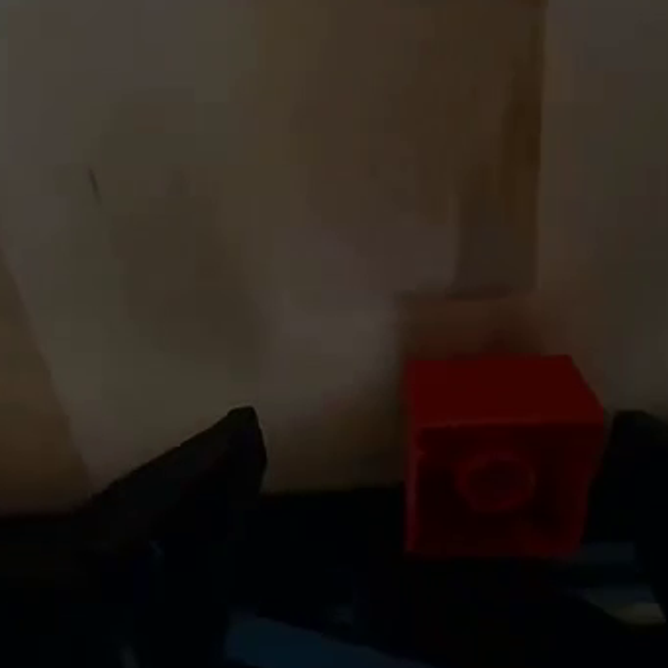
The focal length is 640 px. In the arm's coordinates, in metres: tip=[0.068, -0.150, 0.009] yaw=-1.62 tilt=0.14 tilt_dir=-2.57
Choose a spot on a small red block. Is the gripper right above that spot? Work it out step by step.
Small red block: at (504, 453)
Spot straight below the gripper: (447, 445)
Gap right in the image ~ 0.009 m
Gap up in the image ~ 0.000 m
Image right, in the arm's axes = (cos(yaw), sin(yaw)) = (cos(-1.62), sin(-1.62)) = (-0.049, -0.999)
Image up, in the arm's axes = (-sin(yaw), cos(yaw)) = (0.999, -0.049)
Move = gap right * image right + gap up * image up = 0.009 * (-0.049, -0.999) + 0.000 * (0.999, -0.049) = (0.000, -0.009) m
Target = tip + move = (0.068, -0.150) + (0.000, -0.009) = (0.068, -0.159) m
Distance to move = sqrt(0.000**2 + (-0.009)**2) = 0.009 m
Lined up (within 0.02 m)? 0.009 < 0.02, so yes
